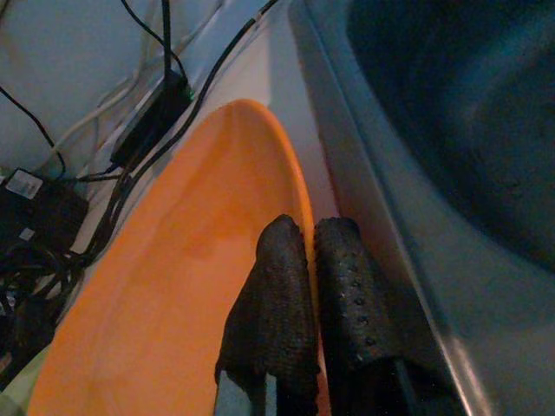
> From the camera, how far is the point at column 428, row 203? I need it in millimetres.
121mm.
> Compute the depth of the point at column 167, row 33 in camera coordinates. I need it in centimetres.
33.7cm.
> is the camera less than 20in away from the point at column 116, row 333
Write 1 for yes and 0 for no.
1
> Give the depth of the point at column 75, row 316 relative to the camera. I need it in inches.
8.9in.
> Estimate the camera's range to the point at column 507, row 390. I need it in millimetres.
79mm.
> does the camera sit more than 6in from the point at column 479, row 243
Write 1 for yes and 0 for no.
0
